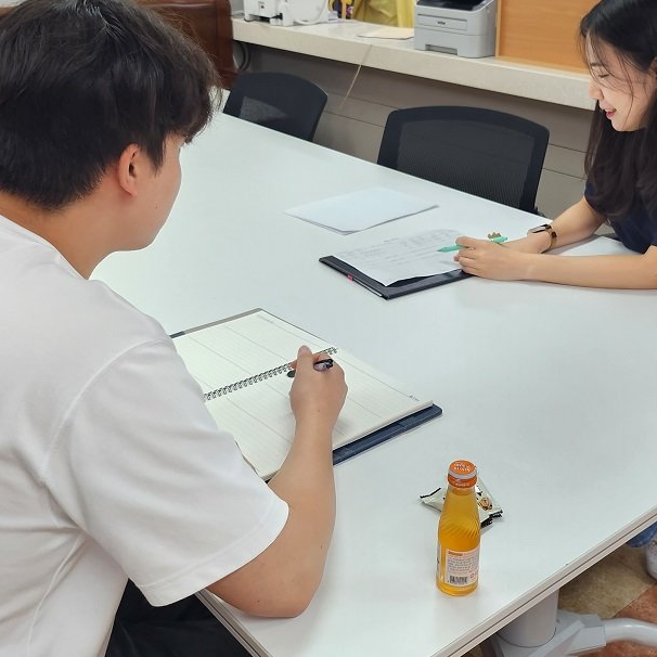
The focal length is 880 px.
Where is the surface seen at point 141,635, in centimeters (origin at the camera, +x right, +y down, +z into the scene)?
(-23, 38, 114)

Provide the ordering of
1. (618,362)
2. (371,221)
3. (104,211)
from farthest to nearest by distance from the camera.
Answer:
(371,221)
(618,362)
(104,211)

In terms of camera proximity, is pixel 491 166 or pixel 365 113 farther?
pixel 365 113

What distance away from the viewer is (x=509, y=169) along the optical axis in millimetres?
2151

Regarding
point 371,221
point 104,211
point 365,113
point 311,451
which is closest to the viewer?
point 104,211

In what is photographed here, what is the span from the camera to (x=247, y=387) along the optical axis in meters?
1.24

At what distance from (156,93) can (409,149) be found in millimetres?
1610

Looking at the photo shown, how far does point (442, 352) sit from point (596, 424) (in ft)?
0.93

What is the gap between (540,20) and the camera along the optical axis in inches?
116

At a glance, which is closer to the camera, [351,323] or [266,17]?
[351,323]

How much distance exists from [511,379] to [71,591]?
69 centimetres

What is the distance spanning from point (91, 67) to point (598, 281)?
1.07 metres

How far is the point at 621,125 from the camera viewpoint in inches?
61.5

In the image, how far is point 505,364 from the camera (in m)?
1.32

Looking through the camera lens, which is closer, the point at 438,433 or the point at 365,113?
the point at 438,433

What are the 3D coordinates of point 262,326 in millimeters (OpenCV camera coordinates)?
(-106, -3, 1443)

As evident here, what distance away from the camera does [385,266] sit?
1661 millimetres

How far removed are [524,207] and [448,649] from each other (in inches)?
57.8

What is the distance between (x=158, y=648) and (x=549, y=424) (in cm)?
56

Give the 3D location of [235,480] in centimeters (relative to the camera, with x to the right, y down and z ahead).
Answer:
(-8, 13, 79)

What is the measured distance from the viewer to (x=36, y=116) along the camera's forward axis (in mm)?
778

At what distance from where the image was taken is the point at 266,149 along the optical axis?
257 cm

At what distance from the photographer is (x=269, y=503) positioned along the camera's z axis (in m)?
0.82
